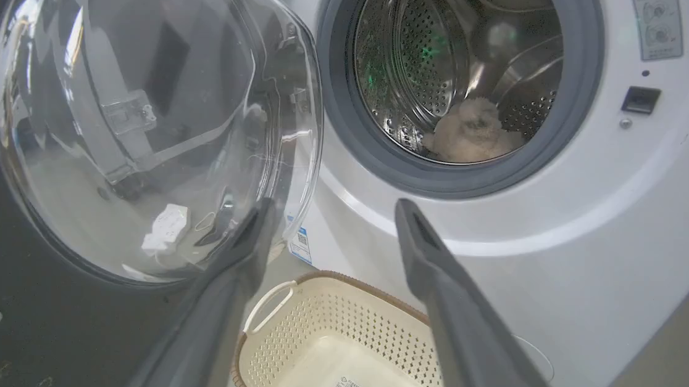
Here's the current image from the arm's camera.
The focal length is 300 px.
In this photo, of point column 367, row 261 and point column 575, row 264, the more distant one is point column 367, row 261.
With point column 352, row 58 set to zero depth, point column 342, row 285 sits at 2.9 inches.
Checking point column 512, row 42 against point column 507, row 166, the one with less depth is point column 507, row 166.
